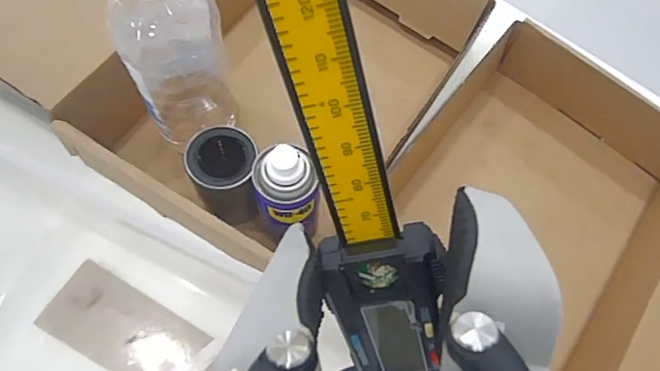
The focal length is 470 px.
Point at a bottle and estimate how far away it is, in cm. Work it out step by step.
Location: (164, 17)
Endpoints: (120, 55), (217, 7)
Size in the image = sqrt((217 - 120)^2 + (55 - 7)^2) = 108 px
True size ≈ 6.5 cm
Distance from the camera = focal length * true size / size in the image = 470 * 6.5 / 108 = 28.3 cm
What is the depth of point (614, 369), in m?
0.323
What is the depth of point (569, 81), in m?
0.432
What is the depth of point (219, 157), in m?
0.333
